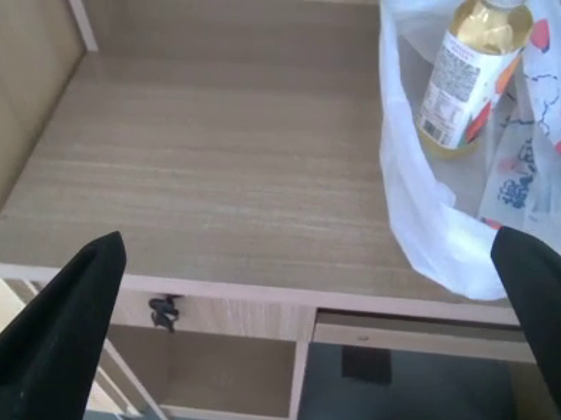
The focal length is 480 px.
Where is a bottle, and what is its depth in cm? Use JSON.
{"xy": [487, 35], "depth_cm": 39.6}
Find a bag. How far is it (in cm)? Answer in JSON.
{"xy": [535, 165], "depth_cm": 46.7}
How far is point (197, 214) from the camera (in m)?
0.46
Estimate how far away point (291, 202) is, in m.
0.47
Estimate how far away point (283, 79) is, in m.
0.58
